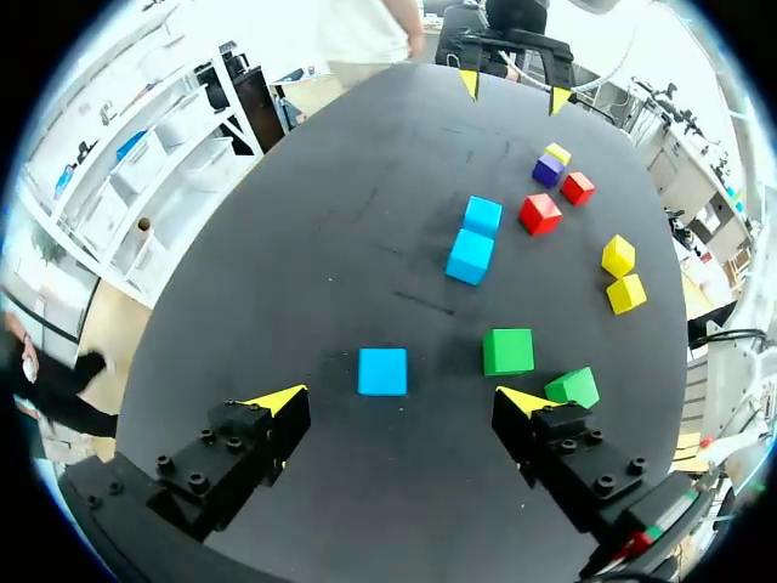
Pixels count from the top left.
> Looking at this photo, is the blue cube located at (381, 364) or the yellow cube located at (613, 255) farther from where the picture was taken? Return JSON.
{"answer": "yellow cube"}
> the blue cube located at (381, 364), width
[centimeters] No need to be exact. Return JSON.
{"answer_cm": 3}
> Please tell me the depth of the green cube located at (508, 351) as seen from the camera. [centimeters] No need to be exact. Return JSON.
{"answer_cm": 16}
